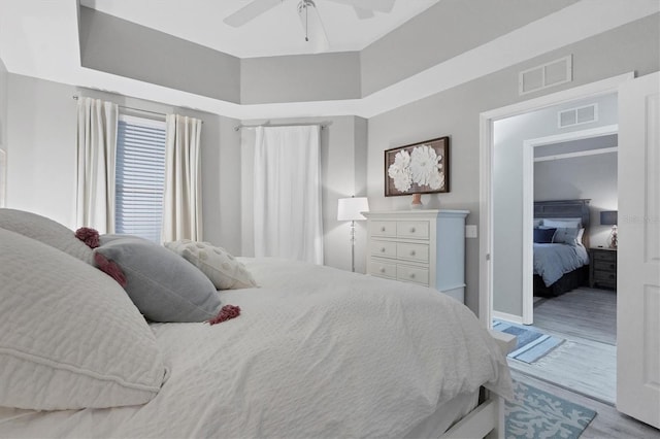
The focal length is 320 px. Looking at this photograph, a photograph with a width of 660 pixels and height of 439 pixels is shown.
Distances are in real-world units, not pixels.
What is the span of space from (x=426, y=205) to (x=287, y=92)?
2.00m

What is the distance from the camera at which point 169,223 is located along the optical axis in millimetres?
3461

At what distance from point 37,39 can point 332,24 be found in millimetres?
2360

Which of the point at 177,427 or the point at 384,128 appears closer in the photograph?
the point at 177,427

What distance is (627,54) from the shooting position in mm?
2035

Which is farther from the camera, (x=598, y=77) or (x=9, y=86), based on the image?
(x=9, y=86)

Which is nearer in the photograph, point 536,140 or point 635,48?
point 635,48

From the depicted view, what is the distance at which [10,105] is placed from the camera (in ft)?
9.23

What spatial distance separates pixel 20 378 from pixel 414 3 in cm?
334

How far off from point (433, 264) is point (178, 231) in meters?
2.66

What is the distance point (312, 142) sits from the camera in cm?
388

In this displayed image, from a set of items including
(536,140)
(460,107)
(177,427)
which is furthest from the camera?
(536,140)

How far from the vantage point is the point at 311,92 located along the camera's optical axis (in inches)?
141

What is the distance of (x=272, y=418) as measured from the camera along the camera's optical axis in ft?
2.40

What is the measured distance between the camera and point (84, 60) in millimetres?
2697

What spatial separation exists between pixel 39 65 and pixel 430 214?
138 inches

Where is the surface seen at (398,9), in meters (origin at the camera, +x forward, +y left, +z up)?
(2.86, -0.62, 1.88)

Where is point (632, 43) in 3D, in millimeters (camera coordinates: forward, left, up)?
(2016, -1918, 1114)

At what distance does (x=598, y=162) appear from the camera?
6.07 metres

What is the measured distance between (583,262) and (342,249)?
178 inches

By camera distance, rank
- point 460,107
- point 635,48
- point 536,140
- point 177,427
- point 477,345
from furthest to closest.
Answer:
point 536,140 → point 460,107 → point 635,48 → point 477,345 → point 177,427

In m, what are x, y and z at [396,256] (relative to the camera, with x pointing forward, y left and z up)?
(2.95, -0.62, -0.34)

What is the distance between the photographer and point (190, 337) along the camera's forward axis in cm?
91
